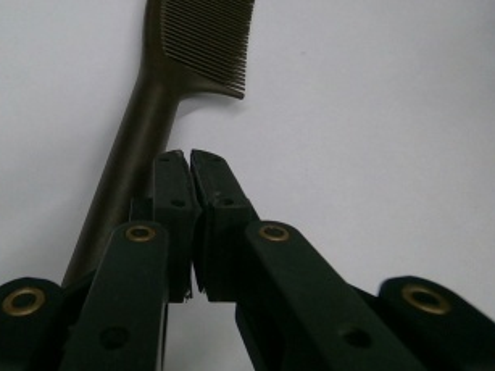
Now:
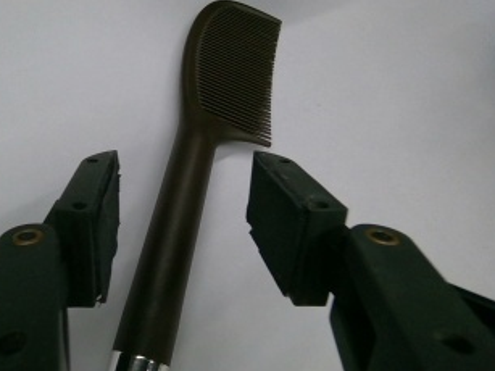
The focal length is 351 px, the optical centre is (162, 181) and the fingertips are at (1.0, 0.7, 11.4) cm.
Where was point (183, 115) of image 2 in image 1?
[143, 63]
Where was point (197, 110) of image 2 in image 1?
[160, 57]
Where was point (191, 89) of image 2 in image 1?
[154, 34]
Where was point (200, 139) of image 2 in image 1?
[161, 89]
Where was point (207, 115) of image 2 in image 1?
[171, 63]
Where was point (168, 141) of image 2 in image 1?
[128, 93]
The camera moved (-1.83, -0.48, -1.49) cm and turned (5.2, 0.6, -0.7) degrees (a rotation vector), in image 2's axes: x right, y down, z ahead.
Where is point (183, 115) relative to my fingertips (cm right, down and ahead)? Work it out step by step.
Same point in image 1: (143, 63)
Lens distortion: small
With the camera's turn undone = (143, 63) rotated by (-5.2, -0.6, 0.7) degrees = (141, 97)
Shift in x = 141 − 183 = -42 px
Pixels from centre = 141 − 162 = -21 px
Depth = (focal length × move right − pixels from centre × move ahead) ÷ shift = (351 × (-1.83) − (-21) × (-1.49)) ÷ (-42) = (-642.33 − 31.29) ÷ (-42) = -673.62 ÷ (-42) = 16.0 cm
Right of the camera = (x − centre x) × depth ÷ focal length = (183 − 162) × 16.0 ÷ 351 = 1.0 cm
Down from the camera = (y − centre y) × depth ÷ focal length = (115 − 181) × 16.0 ÷ 351 = -3.0 cm
From the fingertips = (right, down, depth) − fingertips = (1.0, -3.0, 16.0) − (1.0, 0.7, 11.4) = (0.0, -3.7, 4.6) cm
Would the fingertips close on that exact spot? no
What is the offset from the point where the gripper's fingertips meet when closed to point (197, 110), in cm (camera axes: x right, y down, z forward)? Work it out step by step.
Same point in image 1: (160, 57)
Lens distortion: small
With the camera's turn undone = (160, 57) rotated by (-5.2, -0.6, 0.7) degrees = (158, 92)
Shift in x = 158 − 197 = -39 px
Pixels from centre = 158 − 162 = -4 px
Depth = (focal length × move right − pixels from centre × move ahead) ÷ shift = (351 × (-1.83) − (-4) × (-1.49)) ÷ (-39) = (-642.33 − 5.96) ÷ (-39) = -648.29 ÷ (-39) = 16.6 cm
Right of the camera = (x − centre x) × depth ÷ focal length = (197 − 162) × 16.6 ÷ 351 = 1.7 cm
Down from the camera = (y − centre y) × depth ÷ focal length = (110 − 181) × 16.6 ÷ 351 = -3.4 cm
From the fingertips = (right, down, depth) − fingertips = (1.7, -3.4, 16.6) − (1.0, 0.7, 11.4) = (0.7, -4.1, 5.2) cm
Would the fingertips close on that exact spot? no
